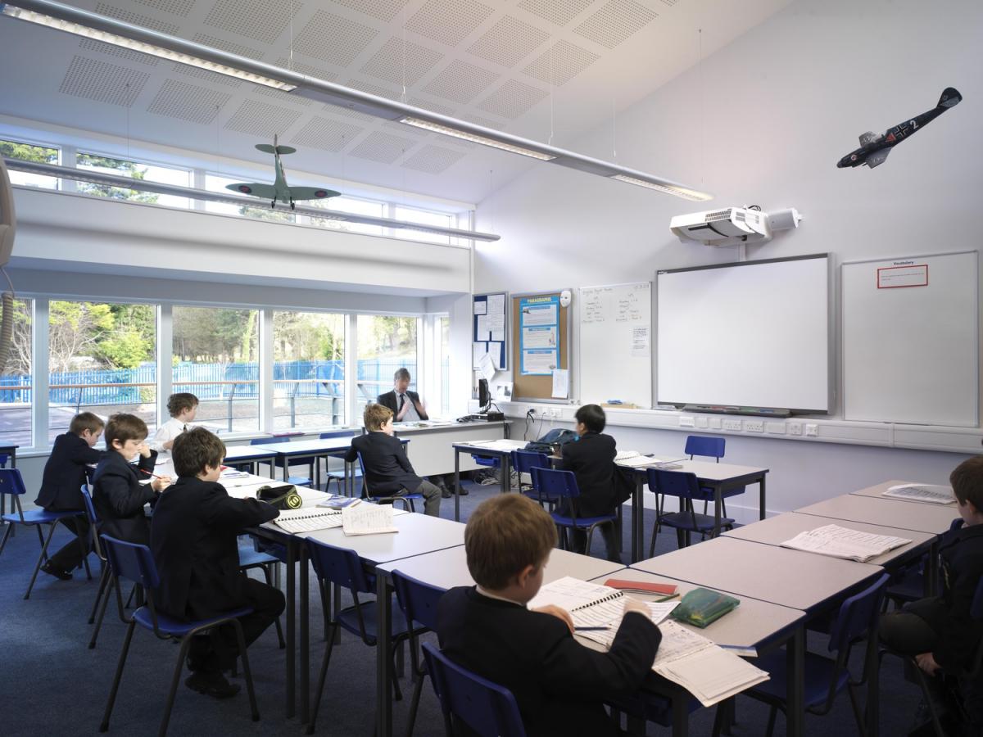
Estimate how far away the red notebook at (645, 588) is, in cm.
199.2
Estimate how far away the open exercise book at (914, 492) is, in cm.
355.1
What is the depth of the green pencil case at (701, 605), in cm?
180.6
